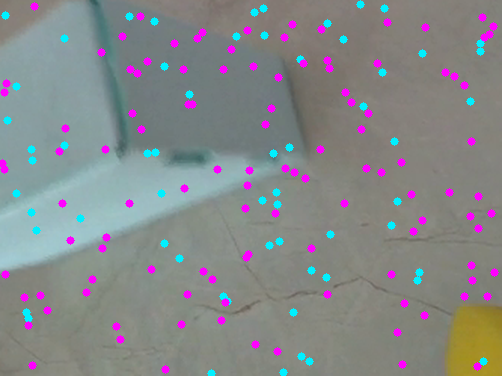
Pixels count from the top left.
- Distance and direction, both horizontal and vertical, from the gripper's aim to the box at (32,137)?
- Left: 46 millimeters, up: 1 millimeter.
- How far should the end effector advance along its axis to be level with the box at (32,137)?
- About 64 millimeters.
